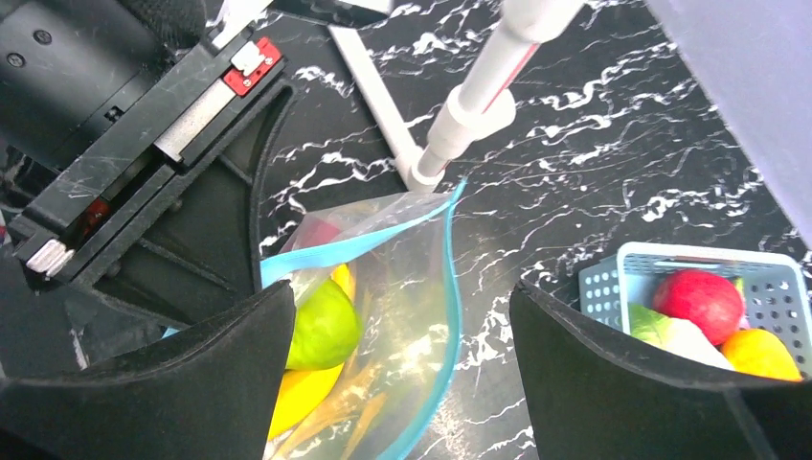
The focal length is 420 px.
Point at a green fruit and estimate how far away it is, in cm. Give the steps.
Position in the image: (328, 328)
Edge pixels: (320, 369), (336, 283)
Apparent size = sqrt((336 - 320)^2 + (369 - 283)^2) = 87 px
Physical size ≈ 6.1 cm
Depth = focal length * physical size / apparent size = 420 * 6.1 / 87 = 29.4 cm
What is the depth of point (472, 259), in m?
0.451
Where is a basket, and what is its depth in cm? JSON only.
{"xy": [619, 283], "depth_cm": 38.6}
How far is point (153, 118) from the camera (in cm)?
12.0
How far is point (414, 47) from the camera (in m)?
0.505
